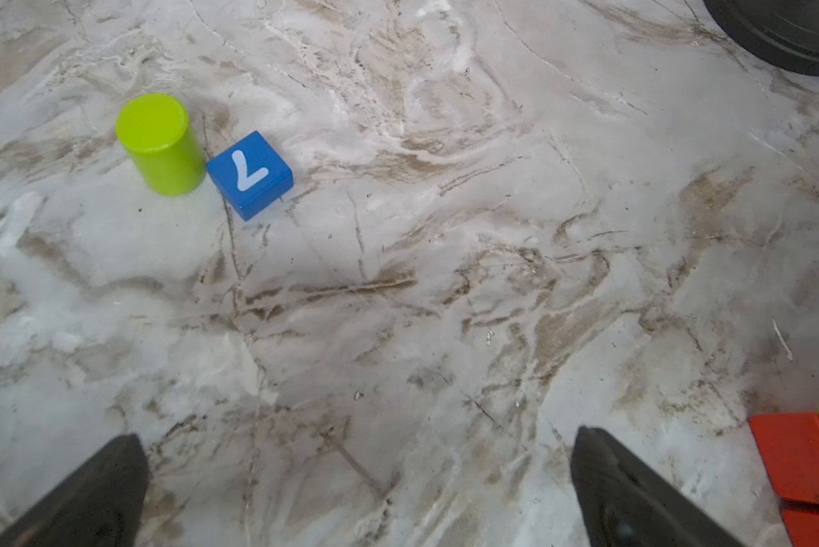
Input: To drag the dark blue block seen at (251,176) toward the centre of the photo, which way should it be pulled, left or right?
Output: right
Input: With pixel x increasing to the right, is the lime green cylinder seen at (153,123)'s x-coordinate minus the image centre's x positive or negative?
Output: negative
